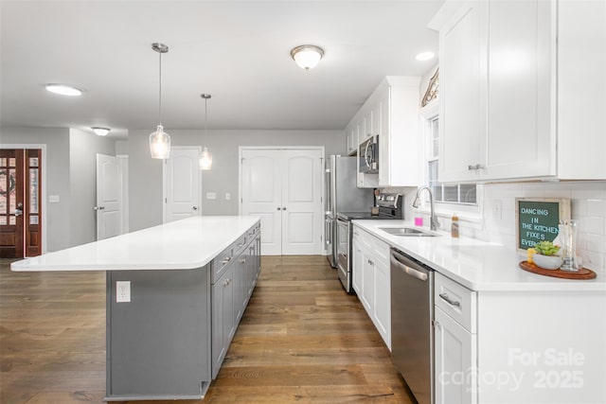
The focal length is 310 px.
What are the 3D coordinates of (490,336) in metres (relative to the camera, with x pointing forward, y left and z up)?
(1.19, -0.72, -0.51)

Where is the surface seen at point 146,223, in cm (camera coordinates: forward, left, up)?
(605, 306, -42)

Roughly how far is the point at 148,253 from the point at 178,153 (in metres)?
4.65

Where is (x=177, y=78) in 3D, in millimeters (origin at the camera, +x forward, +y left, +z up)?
(3268, 1322, 1307)

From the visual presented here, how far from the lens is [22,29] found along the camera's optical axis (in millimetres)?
2320

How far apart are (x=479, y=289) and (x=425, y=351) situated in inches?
22.4

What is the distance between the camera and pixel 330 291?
3.70 m

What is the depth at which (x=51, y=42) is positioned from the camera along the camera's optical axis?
2508mm

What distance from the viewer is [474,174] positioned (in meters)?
1.70

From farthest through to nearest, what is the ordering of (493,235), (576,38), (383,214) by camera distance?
1. (383,214)
2. (493,235)
3. (576,38)

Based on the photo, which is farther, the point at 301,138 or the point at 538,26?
the point at 301,138

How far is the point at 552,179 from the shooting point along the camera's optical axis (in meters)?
1.24

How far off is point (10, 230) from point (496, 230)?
24.8 feet

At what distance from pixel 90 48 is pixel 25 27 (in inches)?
16.4

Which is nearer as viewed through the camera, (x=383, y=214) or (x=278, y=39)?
(x=278, y=39)

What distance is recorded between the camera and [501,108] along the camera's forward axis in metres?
1.47

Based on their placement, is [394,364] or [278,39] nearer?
[394,364]

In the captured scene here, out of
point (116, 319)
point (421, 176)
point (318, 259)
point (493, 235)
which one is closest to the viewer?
point (116, 319)

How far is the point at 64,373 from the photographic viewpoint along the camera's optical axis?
207 cm

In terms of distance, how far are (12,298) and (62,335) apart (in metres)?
1.51

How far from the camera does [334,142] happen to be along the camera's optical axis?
19.8 ft

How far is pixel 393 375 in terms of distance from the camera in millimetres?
2035

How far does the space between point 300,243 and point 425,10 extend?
4.53 meters
